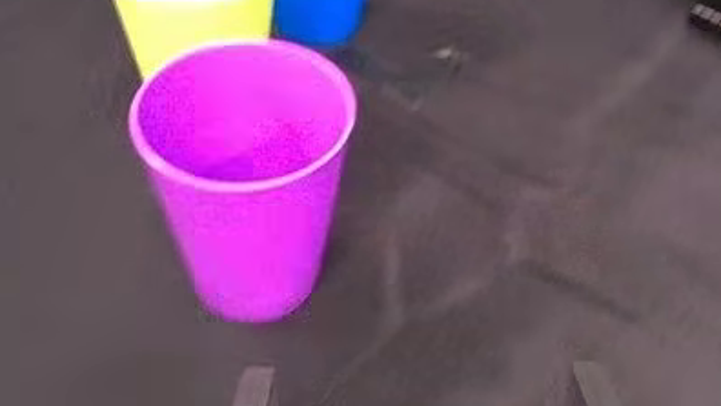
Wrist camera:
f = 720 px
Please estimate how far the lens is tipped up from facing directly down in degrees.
around 41 degrees
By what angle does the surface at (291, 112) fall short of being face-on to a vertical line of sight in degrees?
around 87 degrees
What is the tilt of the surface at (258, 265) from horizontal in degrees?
around 84 degrees
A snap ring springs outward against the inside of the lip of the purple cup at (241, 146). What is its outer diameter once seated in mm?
around 60 millimetres
